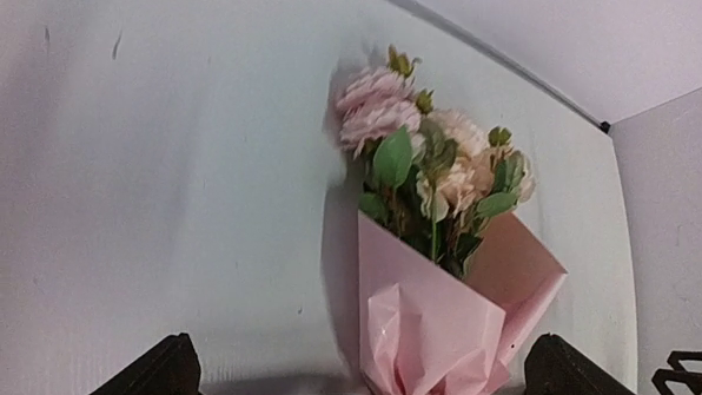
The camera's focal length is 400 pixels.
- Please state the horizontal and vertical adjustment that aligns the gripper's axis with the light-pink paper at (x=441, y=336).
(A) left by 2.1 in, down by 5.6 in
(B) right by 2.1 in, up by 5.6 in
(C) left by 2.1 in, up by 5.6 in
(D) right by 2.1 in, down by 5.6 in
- (D)
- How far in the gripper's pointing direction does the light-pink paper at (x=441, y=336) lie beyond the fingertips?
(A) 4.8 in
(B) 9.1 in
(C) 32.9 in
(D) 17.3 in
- (A)
